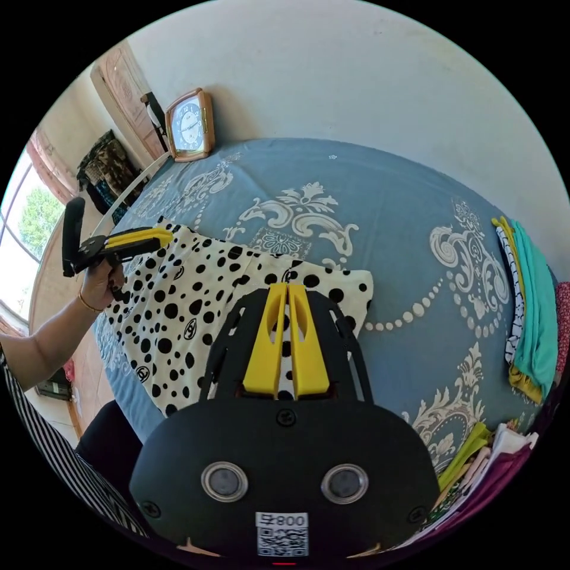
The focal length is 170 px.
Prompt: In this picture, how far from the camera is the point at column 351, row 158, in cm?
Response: 35.6

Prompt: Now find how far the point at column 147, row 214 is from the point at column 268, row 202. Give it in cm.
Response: 56.8

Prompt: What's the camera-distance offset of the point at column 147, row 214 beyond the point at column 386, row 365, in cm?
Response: 32.5

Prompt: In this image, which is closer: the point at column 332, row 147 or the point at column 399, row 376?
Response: point at column 399, row 376

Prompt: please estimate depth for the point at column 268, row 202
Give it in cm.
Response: 34.3

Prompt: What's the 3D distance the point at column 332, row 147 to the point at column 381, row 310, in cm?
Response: 50.8

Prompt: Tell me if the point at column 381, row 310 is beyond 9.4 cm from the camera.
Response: Yep.

